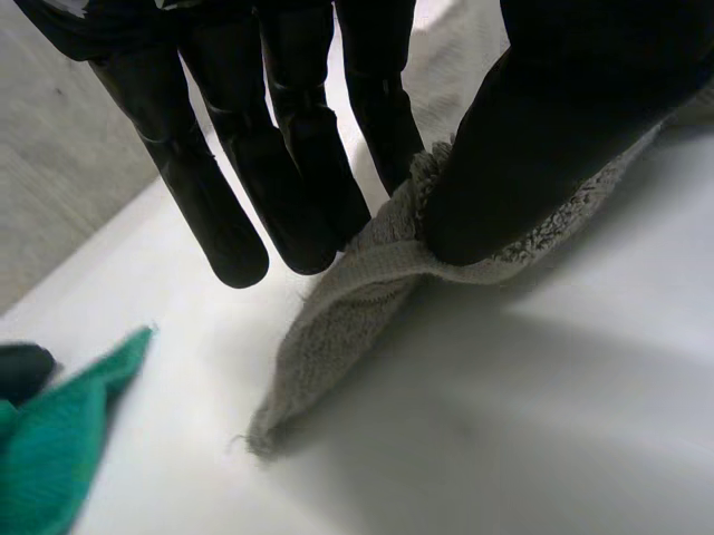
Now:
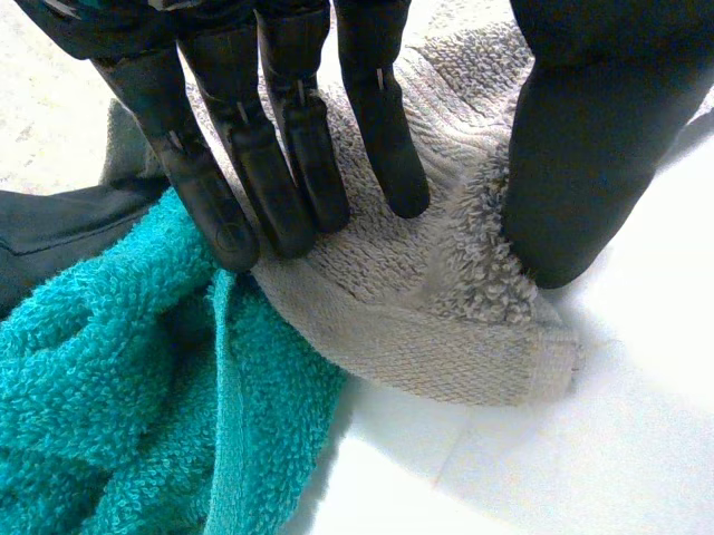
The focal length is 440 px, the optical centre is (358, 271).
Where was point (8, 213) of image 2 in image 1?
out of view
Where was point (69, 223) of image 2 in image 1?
out of view
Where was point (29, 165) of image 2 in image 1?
out of view
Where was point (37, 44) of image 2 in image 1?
out of view
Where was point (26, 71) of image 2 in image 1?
out of view
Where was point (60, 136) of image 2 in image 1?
out of view
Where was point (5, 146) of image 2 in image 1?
out of view
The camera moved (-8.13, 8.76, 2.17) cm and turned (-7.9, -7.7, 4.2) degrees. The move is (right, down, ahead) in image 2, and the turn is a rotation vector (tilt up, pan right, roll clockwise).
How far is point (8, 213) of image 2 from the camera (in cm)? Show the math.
Same point in image 1: out of view, so can't triangulate
Depth by eye ≈ 16.5 cm
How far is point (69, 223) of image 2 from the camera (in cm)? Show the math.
Same point in image 1: out of view, so can't triangulate
Depth by eye ≈ 17.8 cm
